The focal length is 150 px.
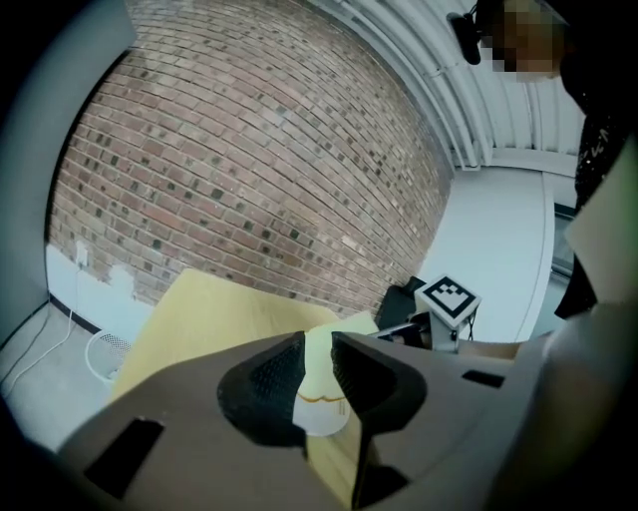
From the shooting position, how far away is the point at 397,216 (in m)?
1.029

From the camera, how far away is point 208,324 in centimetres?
25.9

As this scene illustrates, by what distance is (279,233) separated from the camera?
699 mm

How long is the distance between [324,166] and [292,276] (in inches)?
23.72

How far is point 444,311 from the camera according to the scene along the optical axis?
0.137 metres

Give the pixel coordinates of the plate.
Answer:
[321,412]

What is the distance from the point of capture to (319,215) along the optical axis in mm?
762

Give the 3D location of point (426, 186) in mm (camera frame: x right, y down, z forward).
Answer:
(958, -634, 1119)

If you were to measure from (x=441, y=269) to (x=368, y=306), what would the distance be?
85.9 cm

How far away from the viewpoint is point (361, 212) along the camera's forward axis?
2.868ft

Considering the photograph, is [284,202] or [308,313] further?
[284,202]

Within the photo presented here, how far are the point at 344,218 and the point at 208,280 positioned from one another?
713 millimetres

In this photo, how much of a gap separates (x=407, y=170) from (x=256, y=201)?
1089 mm

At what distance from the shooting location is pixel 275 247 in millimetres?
709

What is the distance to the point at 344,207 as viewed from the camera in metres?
0.813

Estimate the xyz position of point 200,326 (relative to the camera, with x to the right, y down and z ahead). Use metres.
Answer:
(-0.240, 0.142, 0.241)

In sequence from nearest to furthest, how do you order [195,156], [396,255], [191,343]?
1. [191,343]
2. [195,156]
3. [396,255]

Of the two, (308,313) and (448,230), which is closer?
(308,313)
